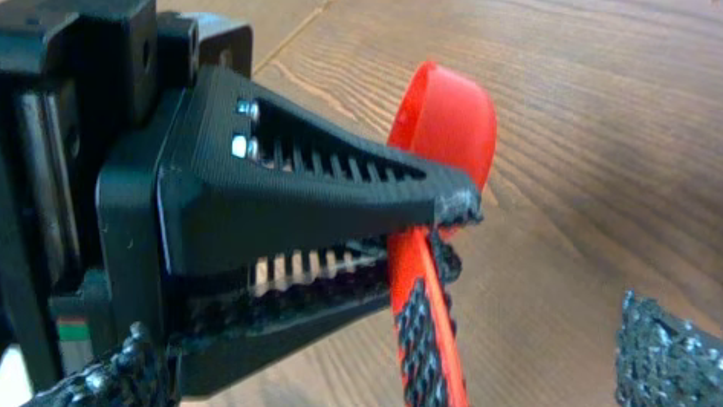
The distance between the lens and the surface at (101, 283) is four inches.
Between the surface at (505, 383) and the surface at (234, 198), the object deeper in the scene is the surface at (505, 383).
The scene depth at the surface at (118, 48) is three inches.
